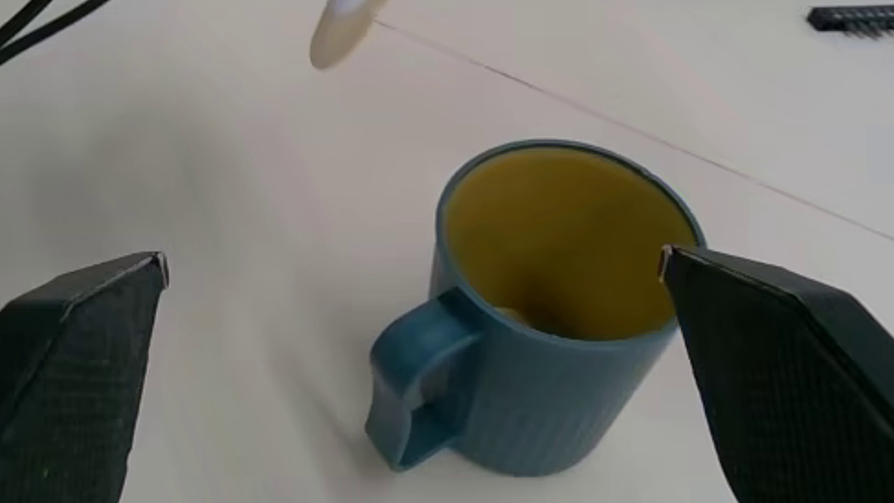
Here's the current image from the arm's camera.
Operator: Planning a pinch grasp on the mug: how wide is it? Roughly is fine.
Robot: Roughly 0.06 m.
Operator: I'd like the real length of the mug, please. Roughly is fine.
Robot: Roughly 0.11 m.
